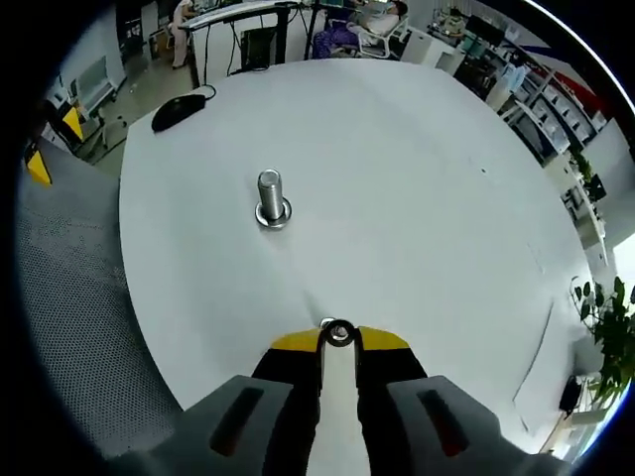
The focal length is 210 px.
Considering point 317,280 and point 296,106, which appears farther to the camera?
point 296,106

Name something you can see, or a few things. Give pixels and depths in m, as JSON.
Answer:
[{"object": "thicker stud", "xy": [270, 197], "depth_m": 0.162}, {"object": "small steel washer", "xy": [339, 333], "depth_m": 0.120}, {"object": "black mouse", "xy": [179, 111], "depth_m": 0.241}]

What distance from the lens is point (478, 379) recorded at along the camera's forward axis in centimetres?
16.9

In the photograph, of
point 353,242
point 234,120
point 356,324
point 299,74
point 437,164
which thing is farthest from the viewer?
point 299,74

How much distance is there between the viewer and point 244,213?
0.675ft

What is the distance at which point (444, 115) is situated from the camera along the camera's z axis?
0.388 meters

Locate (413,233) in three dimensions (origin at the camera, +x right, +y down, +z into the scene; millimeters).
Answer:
(94, -4, 231)

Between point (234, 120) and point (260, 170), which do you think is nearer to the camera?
point (260, 170)

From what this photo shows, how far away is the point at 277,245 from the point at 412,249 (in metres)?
0.145

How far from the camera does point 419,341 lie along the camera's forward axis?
0.597 feet

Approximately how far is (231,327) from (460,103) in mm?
770

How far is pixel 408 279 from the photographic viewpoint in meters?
0.208

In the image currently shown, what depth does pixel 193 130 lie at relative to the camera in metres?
0.245

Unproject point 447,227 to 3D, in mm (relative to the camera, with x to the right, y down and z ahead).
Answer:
(151, -12, 245)

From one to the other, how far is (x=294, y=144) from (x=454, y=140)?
32.4cm

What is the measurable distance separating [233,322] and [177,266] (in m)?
0.085

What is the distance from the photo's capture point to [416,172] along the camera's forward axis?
0.275 metres

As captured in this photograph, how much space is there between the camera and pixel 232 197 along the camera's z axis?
0.211m
